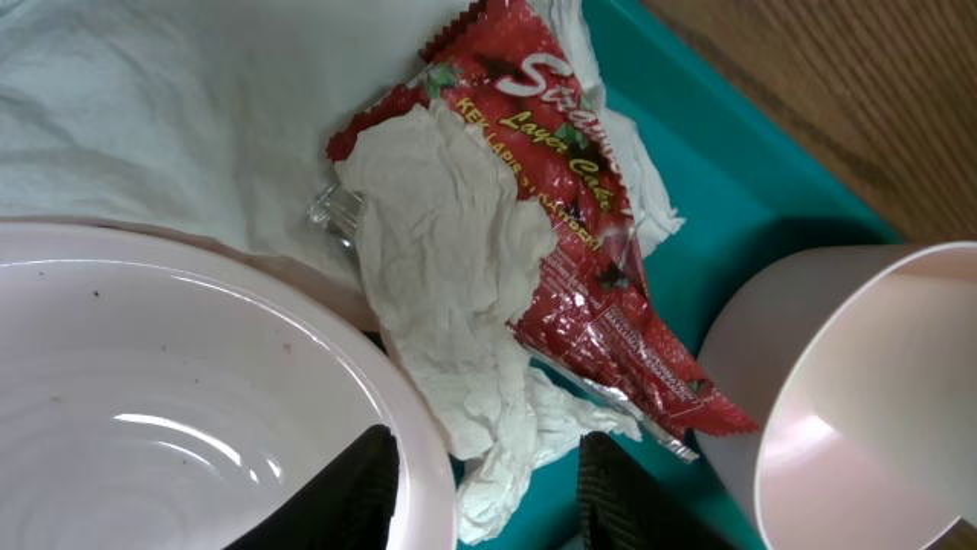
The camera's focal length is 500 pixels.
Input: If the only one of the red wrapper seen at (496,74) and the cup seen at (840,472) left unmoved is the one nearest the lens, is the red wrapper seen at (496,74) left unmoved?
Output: Yes.
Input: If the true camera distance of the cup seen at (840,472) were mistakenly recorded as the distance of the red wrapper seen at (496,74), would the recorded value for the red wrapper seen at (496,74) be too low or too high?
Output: Too high.
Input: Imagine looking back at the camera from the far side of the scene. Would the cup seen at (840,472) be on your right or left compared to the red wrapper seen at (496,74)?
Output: Left.
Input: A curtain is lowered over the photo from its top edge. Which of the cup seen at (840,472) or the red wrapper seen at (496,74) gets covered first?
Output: The red wrapper.
